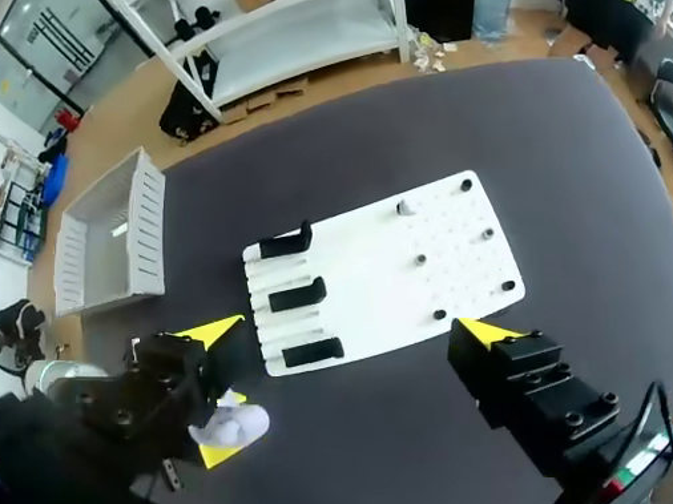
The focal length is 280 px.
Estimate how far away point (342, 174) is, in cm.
34.9
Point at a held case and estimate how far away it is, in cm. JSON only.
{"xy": [237, 422], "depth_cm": 11.7}
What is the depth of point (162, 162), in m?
1.470
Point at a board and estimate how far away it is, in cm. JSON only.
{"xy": [401, 261], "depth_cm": 29.5}
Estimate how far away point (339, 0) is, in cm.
134.1
